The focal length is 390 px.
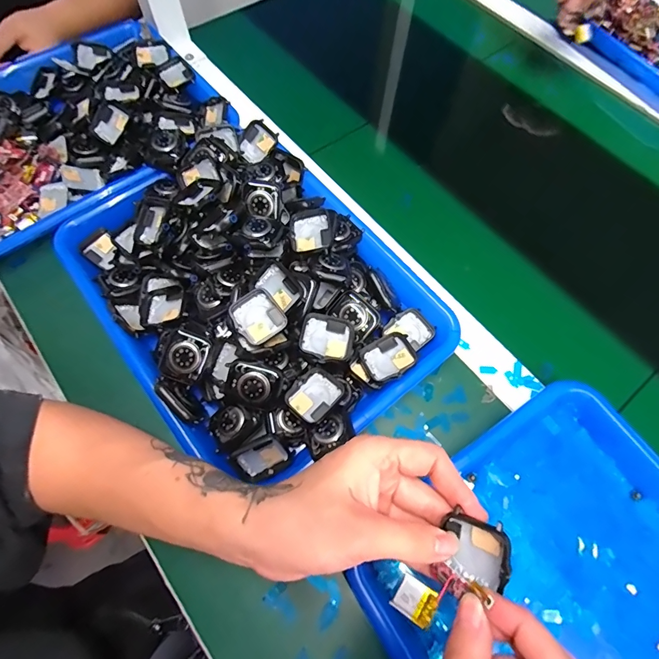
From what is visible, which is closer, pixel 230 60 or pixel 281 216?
pixel 281 216

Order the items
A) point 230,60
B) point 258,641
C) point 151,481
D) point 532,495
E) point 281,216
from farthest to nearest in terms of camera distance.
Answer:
point 230,60 → point 281,216 → point 532,495 → point 258,641 → point 151,481

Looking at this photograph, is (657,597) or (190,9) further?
(190,9)

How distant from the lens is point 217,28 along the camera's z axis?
560mm

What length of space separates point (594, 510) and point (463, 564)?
159mm

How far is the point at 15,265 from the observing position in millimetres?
394

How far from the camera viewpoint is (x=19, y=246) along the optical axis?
0.392 metres

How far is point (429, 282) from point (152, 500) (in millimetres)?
316

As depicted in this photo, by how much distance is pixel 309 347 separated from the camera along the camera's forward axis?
31.9 centimetres

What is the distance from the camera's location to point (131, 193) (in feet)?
1.312

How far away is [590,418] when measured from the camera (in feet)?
1.101

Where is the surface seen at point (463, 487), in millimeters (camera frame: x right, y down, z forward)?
(77, 91, 226)

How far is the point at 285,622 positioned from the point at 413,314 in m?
0.267

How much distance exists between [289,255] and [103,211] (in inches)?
7.88

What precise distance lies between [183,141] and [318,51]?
0.425 metres

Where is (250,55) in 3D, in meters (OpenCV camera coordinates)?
(-0.124, -0.429, 0.615)

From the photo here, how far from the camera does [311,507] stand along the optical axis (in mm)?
209

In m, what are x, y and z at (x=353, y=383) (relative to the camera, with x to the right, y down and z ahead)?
(0.021, 0.047, 0.342)

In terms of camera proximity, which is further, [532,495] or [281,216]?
[281,216]

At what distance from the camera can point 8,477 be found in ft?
0.855

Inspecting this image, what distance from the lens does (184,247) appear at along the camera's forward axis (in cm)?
36.5

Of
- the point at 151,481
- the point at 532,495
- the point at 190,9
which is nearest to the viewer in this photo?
the point at 151,481

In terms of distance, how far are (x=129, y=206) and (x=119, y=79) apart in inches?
7.85
